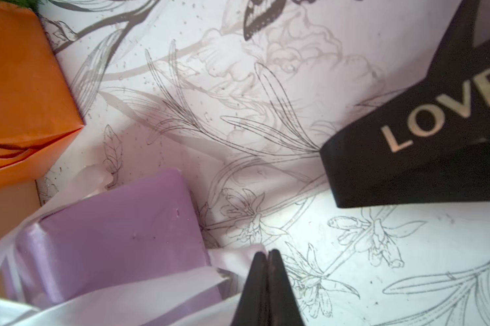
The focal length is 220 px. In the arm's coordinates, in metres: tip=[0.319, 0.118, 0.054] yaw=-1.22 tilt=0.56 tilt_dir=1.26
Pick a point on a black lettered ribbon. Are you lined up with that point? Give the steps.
Black lettered ribbon: at (469, 136)
Spot straight below the gripper: (301, 216)
Gap right in the picture ≈ 0.066 m
Gap up in the picture ≈ 0.053 m
Picture right, in the arm's axes = (cos(yaw), sin(yaw)) = (cos(-1.22), sin(-1.22)) = (0.344, -0.939)
Picture up, in the arm's axes = (-sin(yaw), cos(yaw)) = (0.939, 0.344)
Move = gap right × picture right + gap up × picture up = 0.066 × (0.344, -0.939) + 0.053 × (0.939, 0.344) = (0.072, -0.044) m
Goal = tip + move = (0.319, 0.118) + (0.072, -0.044) = (0.391, 0.074) m
Length of the move = √(0.072² + (-0.044)²) = 0.084 m
Lined up (within 0.02 m)? 0.084 ≥ 0.02, so no
